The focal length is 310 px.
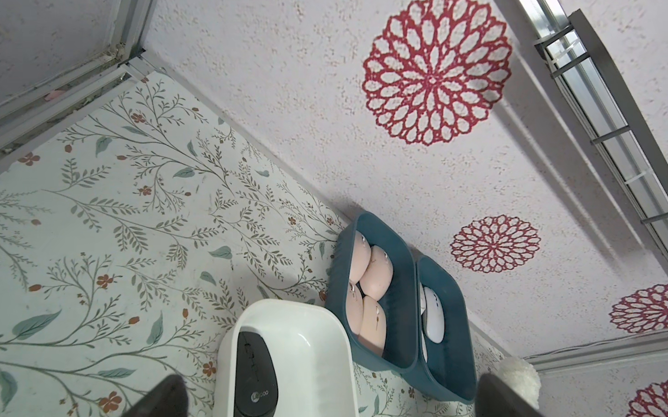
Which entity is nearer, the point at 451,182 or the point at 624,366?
the point at 451,182

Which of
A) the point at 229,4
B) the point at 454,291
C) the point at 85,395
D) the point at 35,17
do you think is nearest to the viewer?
the point at 85,395

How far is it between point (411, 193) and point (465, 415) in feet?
1.39

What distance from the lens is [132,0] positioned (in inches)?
17.59

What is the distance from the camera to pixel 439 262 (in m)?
0.72

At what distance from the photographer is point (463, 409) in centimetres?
59.1

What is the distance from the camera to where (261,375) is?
0.33 m

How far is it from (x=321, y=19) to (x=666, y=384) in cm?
102.8

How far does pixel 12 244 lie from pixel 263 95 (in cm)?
37.4

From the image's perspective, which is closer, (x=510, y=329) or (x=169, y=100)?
(x=169, y=100)

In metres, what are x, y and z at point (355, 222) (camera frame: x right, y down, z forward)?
(0.037, 0.024, 0.538)

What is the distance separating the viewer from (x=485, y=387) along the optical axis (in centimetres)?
8.9

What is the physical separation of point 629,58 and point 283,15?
460 millimetres

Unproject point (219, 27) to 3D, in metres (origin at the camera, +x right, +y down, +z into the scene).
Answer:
(-0.176, -0.260, 0.476)

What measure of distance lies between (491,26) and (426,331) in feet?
1.67

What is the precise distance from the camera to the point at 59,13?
36.5 centimetres

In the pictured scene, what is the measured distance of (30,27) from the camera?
343 millimetres

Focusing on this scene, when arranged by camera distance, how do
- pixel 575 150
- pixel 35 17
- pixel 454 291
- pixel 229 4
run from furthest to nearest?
pixel 454 291 → pixel 575 150 → pixel 229 4 → pixel 35 17

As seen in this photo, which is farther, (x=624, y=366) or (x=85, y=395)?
(x=624, y=366)

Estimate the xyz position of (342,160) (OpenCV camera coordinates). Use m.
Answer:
(0.015, -0.085, 0.587)

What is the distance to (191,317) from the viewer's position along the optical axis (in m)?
0.34

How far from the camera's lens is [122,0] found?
0.44 m

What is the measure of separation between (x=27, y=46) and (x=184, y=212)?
24.2cm
